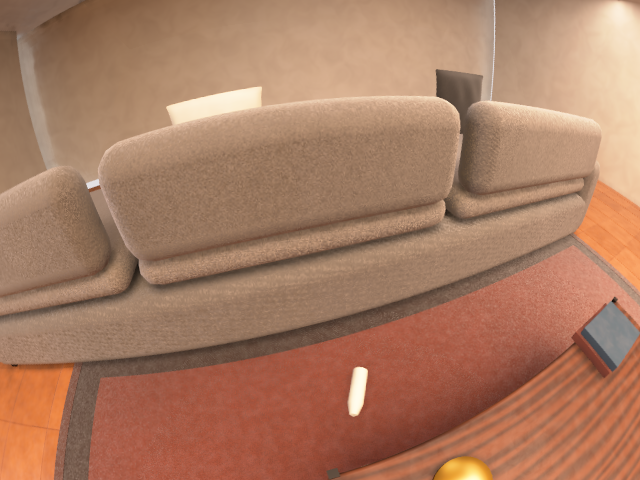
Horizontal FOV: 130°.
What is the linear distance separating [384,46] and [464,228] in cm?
440.4

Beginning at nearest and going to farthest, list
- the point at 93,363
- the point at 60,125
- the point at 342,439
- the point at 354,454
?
the point at 354,454, the point at 342,439, the point at 93,363, the point at 60,125

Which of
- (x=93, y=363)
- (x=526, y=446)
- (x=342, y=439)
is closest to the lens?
(x=526, y=446)

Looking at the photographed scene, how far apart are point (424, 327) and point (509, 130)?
101.5cm

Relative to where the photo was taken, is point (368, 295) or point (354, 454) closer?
point (354, 454)

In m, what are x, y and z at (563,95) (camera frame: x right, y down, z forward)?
(4.122, -2.446, 3.049)

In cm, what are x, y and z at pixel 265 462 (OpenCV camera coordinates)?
(-20.0, 81.8, 79.8)

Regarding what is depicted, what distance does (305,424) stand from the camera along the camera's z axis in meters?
0.929

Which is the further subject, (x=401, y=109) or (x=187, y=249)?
(x=187, y=249)

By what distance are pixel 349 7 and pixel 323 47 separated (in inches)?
35.24

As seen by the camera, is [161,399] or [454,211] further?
[454,211]

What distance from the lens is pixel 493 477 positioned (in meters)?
0.390

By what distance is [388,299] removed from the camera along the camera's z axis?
1373mm

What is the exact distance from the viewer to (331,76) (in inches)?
166.96

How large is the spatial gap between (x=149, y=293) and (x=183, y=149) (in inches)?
26.52

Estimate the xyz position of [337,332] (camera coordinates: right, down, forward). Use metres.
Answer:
(0.084, 0.444, 1.303)

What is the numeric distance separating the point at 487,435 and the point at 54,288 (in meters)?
1.688

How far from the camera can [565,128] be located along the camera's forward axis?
3.585 ft

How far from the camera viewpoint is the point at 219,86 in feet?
12.650

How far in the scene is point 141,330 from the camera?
1.059 m

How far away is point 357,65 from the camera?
13.853ft

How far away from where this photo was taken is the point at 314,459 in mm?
808

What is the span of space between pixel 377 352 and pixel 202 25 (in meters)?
4.786
